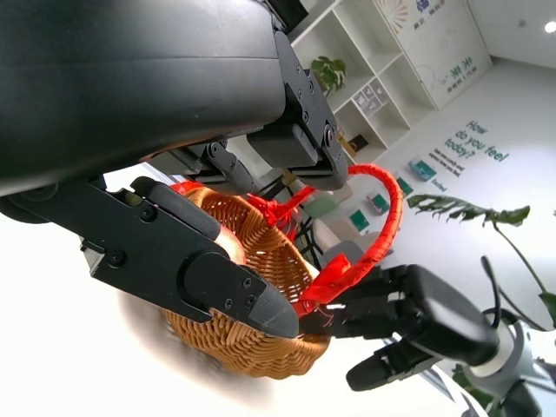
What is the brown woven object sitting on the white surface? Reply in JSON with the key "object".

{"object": "wicker basket"}

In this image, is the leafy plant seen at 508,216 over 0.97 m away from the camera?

Yes

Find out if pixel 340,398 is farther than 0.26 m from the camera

Yes

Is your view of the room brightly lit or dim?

It is brightly lit, with the white tabletop looking washed out.

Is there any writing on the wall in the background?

Yes, there is dark lettering on the white wall.

